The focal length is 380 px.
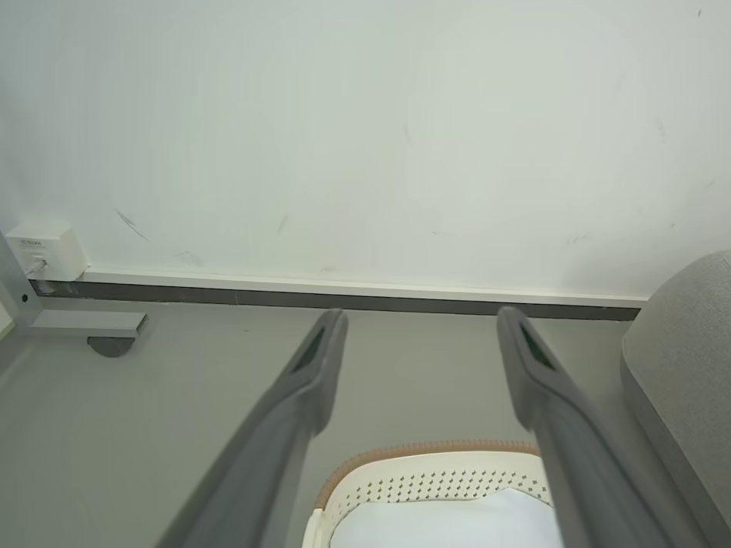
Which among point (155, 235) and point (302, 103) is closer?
point (302, 103)

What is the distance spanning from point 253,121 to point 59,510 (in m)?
0.594

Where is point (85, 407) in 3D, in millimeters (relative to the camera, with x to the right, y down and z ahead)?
(-433, 208, 617)

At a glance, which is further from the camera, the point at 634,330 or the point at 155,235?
the point at 155,235

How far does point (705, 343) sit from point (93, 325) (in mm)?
921

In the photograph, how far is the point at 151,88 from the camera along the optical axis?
596 mm

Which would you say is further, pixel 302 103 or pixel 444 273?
pixel 444 273

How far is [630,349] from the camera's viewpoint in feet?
1.900

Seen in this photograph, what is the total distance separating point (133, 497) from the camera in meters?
0.510

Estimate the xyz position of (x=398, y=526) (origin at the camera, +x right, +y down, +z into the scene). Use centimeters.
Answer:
(3.9, 30.1, 43.0)

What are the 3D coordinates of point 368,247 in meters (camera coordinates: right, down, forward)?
(0.009, -0.052, 0.740)

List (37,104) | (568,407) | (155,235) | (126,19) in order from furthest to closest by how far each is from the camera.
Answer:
(155,235) > (37,104) > (126,19) > (568,407)

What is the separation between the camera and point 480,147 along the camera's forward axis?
0.622 m

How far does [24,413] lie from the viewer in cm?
60.3

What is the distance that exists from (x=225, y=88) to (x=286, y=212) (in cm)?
21.0

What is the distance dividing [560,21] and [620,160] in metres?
0.259

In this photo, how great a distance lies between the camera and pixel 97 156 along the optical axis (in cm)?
65.8

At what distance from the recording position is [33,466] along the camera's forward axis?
538mm

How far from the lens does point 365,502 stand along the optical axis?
0.438m

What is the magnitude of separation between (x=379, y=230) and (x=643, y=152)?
0.493 metres

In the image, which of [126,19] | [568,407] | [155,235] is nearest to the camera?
[568,407]

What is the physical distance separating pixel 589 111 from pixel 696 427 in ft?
1.642

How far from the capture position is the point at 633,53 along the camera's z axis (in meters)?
0.529
